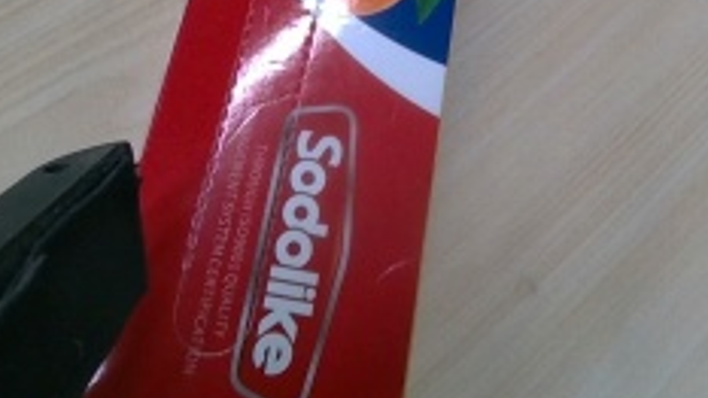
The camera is 0.165 m above the work surface.
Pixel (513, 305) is 0.000 m above the work surface.
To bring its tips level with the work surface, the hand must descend 0.059 m.
